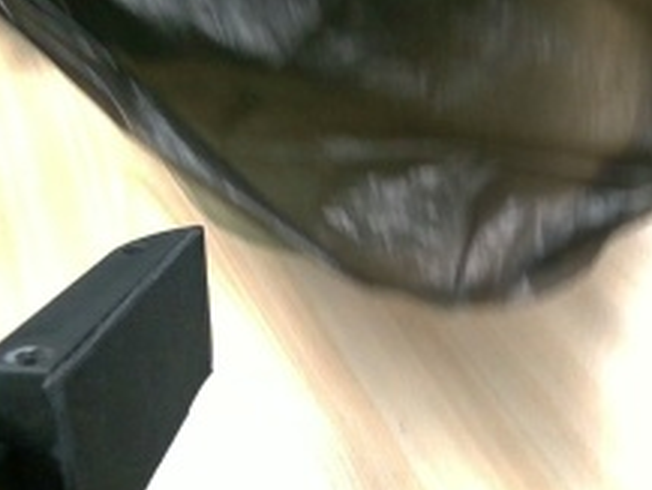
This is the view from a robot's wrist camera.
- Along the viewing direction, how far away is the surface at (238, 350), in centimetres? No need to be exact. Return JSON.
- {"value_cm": 21}
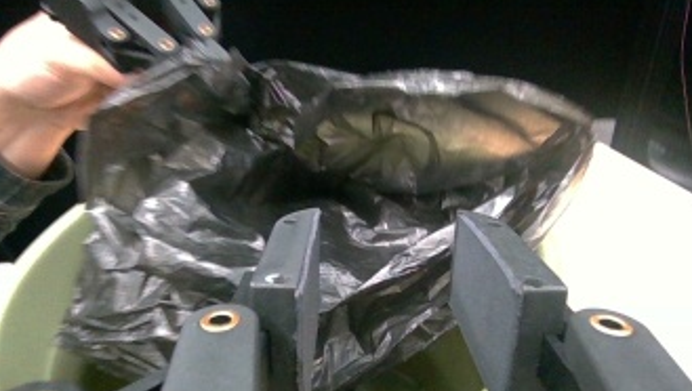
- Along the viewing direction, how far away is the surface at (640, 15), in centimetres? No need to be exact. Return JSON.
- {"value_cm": 138}
